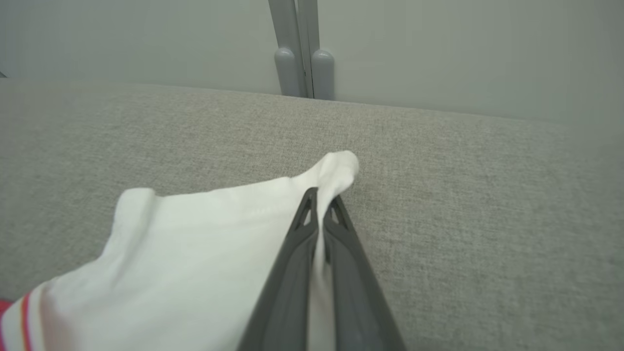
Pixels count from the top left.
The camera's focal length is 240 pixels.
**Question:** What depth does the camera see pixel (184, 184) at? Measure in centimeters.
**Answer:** 15.0

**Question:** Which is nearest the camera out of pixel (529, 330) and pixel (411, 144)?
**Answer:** pixel (529, 330)

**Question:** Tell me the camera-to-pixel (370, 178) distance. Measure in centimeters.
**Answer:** 15.2

